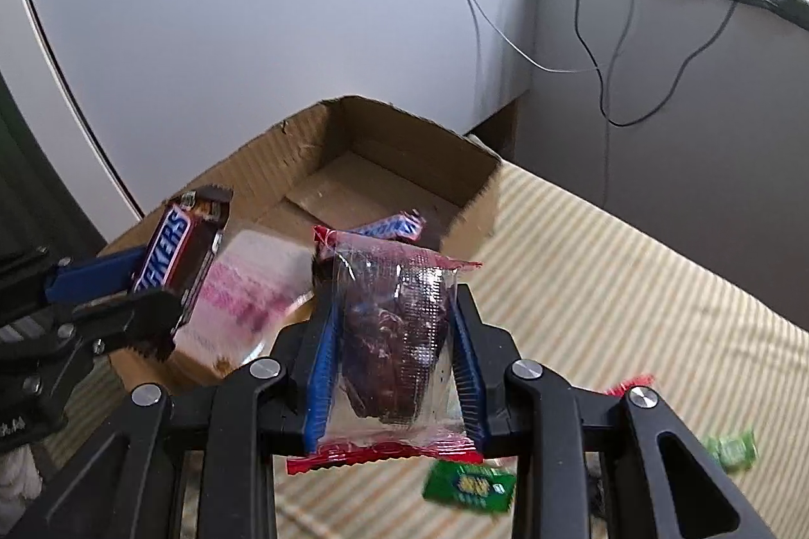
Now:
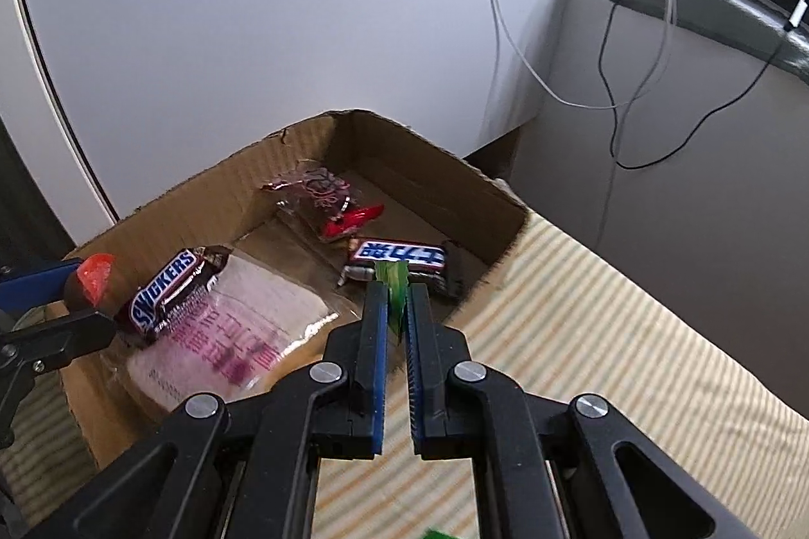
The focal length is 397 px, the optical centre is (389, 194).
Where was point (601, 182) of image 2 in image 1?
[598, 143]
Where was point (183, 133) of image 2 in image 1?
[197, 136]
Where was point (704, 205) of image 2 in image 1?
[699, 150]
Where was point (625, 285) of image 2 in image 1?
[611, 222]
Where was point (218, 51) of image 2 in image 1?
[218, 61]
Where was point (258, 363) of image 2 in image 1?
[277, 311]
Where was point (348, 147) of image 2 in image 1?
[343, 131]
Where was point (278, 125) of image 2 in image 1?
[278, 118]
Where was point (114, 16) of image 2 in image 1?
[125, 42]
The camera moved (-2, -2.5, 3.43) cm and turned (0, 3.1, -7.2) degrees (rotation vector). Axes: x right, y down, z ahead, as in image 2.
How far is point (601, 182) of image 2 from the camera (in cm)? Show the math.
Same point in image 1: (598, 143)
Lens distortion: too large to triangulate
Depth by eye ≈ 59.0 cm
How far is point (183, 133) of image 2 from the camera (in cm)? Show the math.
Same point in image 1: (197, 136)
Lens distortion: too large to triangulate
Depth by eye ≈ 27.0 cm
